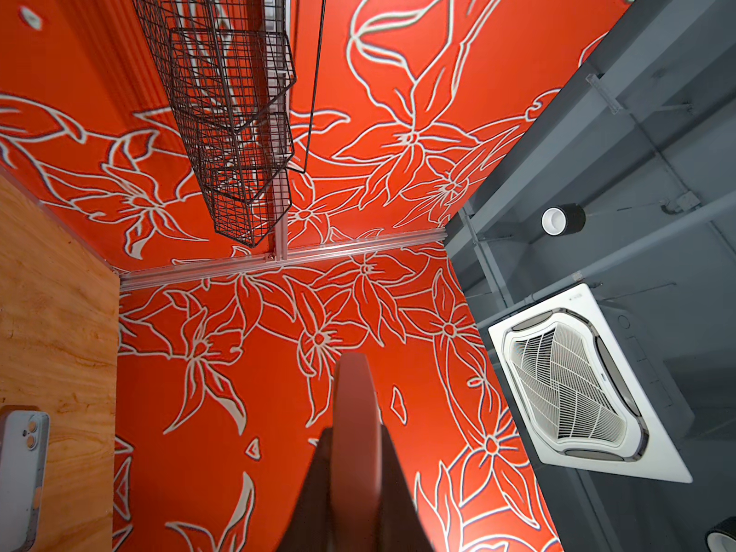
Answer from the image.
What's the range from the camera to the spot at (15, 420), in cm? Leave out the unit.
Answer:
36.5
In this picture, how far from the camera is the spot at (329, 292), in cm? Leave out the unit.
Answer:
90.1
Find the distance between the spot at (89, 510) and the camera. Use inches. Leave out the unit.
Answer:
19.2
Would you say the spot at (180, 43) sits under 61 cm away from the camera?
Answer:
Yep
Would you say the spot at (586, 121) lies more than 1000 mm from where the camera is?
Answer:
Yep
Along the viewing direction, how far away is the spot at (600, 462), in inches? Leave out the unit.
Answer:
76.2
